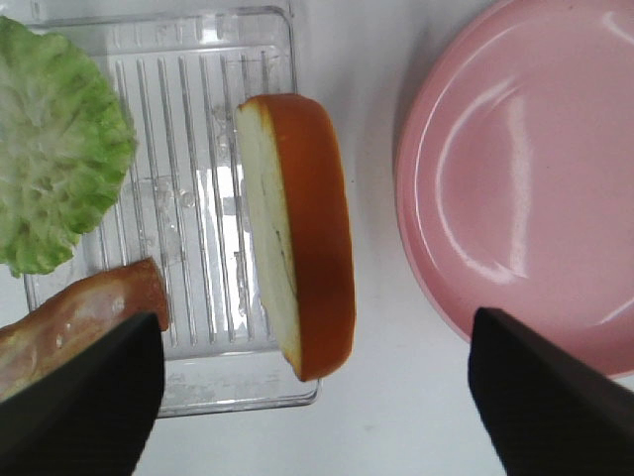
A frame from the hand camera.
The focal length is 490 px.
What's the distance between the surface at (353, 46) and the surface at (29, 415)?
0.237 m
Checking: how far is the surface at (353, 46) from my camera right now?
0.268 m
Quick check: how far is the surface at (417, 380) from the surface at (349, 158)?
0.139 m
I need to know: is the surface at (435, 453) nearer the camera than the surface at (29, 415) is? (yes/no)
No
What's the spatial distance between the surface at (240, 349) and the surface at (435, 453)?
0.136 m
